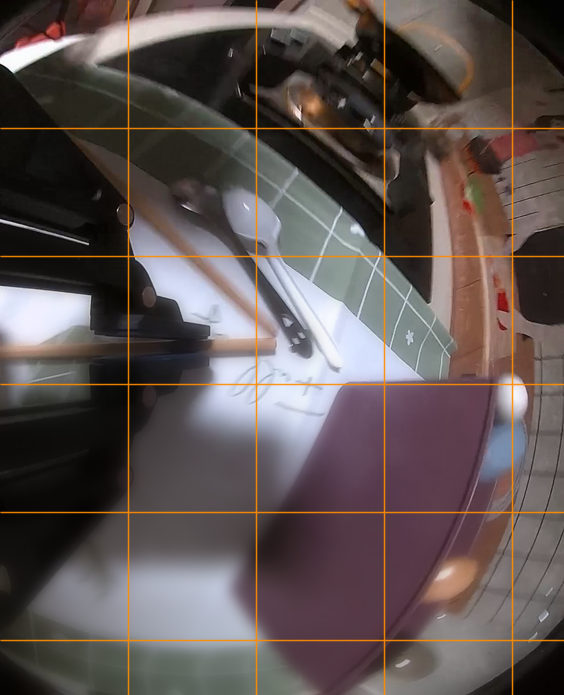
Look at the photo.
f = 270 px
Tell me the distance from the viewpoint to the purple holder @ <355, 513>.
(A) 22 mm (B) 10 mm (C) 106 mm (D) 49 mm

(C)

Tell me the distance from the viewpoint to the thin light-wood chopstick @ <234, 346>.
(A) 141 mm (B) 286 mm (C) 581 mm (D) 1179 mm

(A)

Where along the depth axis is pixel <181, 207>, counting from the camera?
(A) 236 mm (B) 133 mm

(B)

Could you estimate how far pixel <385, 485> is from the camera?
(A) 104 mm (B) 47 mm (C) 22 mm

(A)

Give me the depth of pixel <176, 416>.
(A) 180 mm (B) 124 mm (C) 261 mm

(B)

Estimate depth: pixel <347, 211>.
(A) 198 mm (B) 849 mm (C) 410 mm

(A)

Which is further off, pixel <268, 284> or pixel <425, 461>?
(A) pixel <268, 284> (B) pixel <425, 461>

(A)

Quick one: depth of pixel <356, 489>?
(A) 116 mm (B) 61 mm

(A)

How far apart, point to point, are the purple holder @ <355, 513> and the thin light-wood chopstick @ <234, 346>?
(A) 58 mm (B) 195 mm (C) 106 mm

(C)

